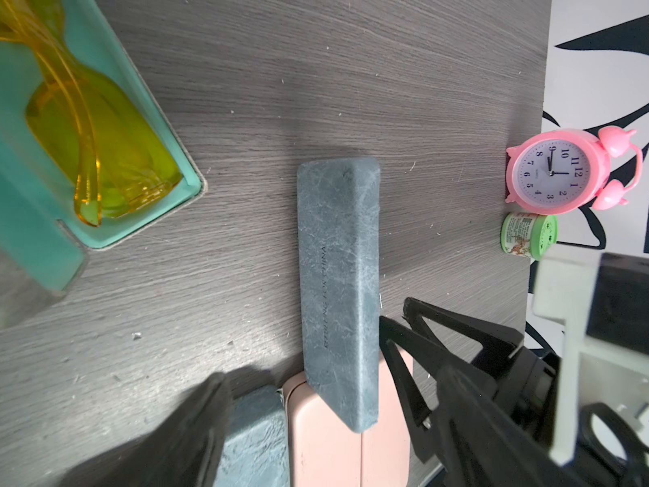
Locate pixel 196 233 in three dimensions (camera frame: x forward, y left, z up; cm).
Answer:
(17.7, 8.2, 0.6)

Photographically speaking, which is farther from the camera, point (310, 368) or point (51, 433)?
point (310, 368)

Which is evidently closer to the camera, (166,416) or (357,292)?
(357,292)

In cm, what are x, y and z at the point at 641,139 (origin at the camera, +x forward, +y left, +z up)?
(40.5, -48.5, 14.9)

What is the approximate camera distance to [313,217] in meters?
0.185

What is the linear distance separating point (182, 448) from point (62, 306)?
122 millimetres

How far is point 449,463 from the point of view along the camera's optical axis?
0.083 meters

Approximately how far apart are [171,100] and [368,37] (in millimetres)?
172

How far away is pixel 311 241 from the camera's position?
7.49 inches

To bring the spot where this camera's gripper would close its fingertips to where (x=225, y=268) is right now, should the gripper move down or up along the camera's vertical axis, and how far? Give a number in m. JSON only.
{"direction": "up", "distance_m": 0.032}

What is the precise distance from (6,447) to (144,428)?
59 millimetres

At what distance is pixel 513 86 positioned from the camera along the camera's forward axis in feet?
1.269

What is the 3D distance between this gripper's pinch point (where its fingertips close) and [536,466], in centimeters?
5.8

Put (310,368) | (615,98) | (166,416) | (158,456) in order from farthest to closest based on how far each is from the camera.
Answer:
(615,98), (310,368), (166,416), (158,456)

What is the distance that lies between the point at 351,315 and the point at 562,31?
2.026ft

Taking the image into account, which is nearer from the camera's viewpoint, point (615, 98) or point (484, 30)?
point (484, 30)

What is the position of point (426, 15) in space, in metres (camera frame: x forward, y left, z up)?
(0.269, -0.103, 0.216)

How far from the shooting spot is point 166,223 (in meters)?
0.166

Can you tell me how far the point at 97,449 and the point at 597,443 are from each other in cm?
26.2

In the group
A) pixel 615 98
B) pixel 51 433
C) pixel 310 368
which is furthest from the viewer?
pixel 615 98

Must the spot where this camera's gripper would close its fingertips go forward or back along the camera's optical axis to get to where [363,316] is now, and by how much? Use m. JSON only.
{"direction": "forward", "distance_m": 0.068}

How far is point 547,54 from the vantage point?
0.471 m

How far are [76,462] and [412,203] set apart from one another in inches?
12.37

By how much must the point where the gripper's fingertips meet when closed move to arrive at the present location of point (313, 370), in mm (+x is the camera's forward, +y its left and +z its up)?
(117, 10, -44)

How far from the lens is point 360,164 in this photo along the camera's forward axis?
0.150m

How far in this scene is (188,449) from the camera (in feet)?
0.262

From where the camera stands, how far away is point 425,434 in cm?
15.2
